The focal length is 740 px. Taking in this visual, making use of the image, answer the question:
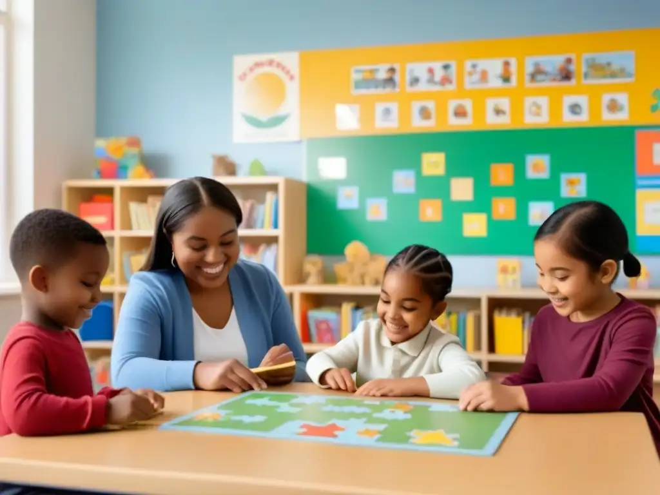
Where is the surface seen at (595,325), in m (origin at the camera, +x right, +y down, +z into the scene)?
(0.58, 0.17, 1.62)

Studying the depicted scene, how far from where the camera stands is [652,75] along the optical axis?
4.03m

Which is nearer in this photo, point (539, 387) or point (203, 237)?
point (539, 387)

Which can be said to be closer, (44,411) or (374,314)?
(44,411)

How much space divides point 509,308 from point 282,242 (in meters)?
1.32

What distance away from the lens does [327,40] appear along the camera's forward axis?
178 inches

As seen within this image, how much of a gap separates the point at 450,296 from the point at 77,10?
118 inches

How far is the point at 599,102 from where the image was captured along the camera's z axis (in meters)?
4.11

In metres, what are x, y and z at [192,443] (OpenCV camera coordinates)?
(-0.21, 0.31, 1.15)

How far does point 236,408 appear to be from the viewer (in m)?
1.40

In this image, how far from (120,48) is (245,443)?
4.29 meters

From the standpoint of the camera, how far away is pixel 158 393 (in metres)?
1.51

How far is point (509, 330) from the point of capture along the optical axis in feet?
12.7

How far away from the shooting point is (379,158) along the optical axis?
14.4 ft

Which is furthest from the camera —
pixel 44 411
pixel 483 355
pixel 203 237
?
pixel 483 355

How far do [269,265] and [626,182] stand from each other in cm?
203

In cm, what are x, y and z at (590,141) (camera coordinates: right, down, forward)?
(145, -59, 412)

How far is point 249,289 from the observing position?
2014 millimetres

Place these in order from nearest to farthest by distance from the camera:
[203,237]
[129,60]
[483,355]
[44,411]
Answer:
1. [44,411]
2. [203,237]
3. [483,355]
4. [129,60]

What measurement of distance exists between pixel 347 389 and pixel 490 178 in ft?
9.41

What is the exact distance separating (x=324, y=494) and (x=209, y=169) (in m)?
3.90

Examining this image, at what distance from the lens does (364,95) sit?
4430 millimetres

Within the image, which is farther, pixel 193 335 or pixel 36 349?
pixel 193 335
